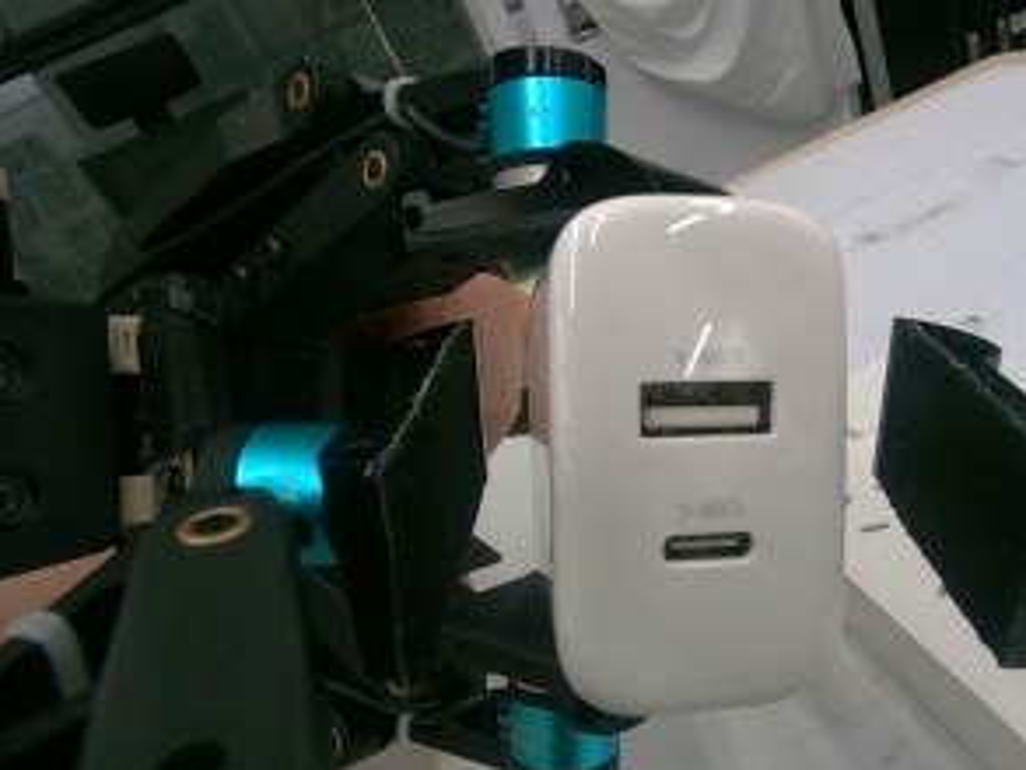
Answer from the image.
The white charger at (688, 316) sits six centimetres from the camera.
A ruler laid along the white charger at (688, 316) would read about four centimetres.
